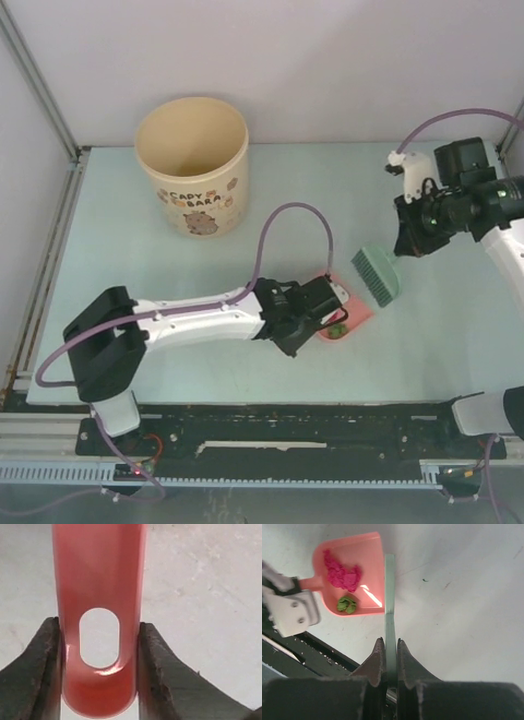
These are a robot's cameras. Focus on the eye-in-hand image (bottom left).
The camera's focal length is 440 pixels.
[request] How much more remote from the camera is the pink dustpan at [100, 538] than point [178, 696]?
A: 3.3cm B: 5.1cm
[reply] A
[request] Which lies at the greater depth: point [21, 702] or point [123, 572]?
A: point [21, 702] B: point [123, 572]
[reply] B
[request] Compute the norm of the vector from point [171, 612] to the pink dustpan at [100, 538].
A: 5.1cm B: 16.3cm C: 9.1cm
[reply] C
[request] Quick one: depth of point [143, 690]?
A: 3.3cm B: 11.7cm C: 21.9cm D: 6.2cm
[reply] B
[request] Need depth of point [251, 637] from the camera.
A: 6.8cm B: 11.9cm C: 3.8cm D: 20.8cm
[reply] D
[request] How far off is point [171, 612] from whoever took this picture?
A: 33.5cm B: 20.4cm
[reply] B
